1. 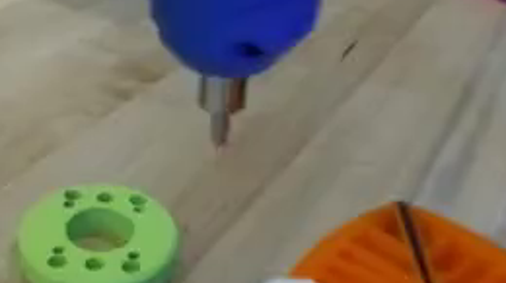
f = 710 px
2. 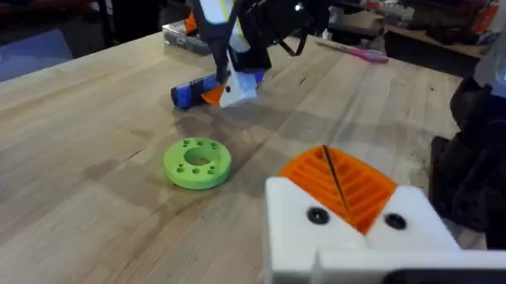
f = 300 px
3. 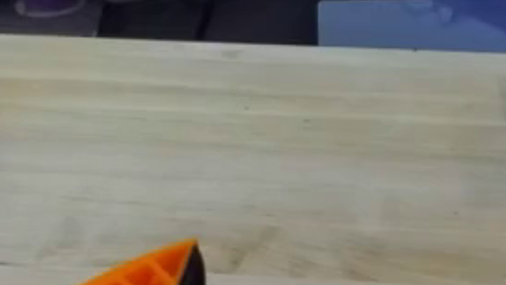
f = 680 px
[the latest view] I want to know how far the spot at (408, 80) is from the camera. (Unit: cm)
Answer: 59.4
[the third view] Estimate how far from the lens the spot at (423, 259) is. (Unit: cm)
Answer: 40.6
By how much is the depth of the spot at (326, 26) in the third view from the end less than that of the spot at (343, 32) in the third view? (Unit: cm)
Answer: 82.3
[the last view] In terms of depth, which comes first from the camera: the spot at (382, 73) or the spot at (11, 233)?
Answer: spot at (11, 233)
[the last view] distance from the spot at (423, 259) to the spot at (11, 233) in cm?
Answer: 26.1
